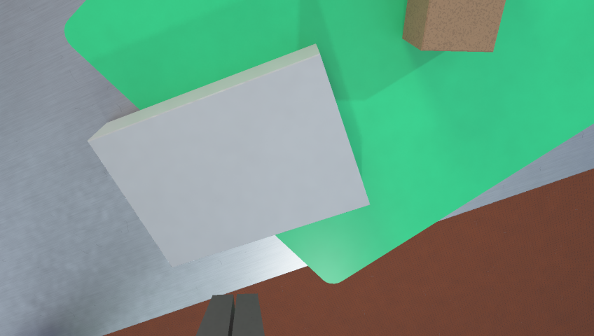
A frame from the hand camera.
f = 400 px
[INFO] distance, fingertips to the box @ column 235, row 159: 204 mm
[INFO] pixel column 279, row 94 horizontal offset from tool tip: Right: 11 mm
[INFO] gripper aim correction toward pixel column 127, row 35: Left: 93 mm, then up: 15 mm
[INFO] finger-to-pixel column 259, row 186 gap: 211 mm
